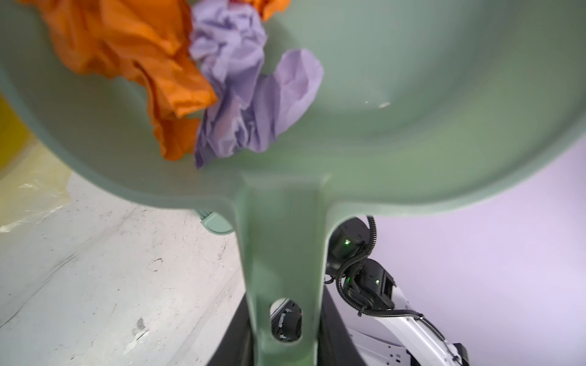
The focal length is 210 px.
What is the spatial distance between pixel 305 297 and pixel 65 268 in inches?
14.40

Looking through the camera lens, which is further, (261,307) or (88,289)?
(88,289)

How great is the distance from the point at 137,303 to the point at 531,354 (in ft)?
3.02

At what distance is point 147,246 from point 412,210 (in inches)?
16.18

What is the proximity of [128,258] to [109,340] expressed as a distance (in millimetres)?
107

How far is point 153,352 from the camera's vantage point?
0.34 meters

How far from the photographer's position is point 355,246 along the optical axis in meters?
0.36

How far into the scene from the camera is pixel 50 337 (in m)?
0.26

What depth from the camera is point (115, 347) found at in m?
0.30

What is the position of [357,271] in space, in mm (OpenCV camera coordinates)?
(129, 160, 384)

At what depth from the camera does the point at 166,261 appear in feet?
1.23

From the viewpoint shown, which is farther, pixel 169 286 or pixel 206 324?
pixel 206 324

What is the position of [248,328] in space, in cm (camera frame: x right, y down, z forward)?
(-1.3, 4.6, 6.7)

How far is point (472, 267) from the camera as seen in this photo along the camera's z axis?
60.2 centimetres

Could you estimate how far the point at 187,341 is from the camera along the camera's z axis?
0.39m

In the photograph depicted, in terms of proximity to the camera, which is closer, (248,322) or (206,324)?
(248,322)

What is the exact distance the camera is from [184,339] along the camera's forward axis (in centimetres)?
38.8
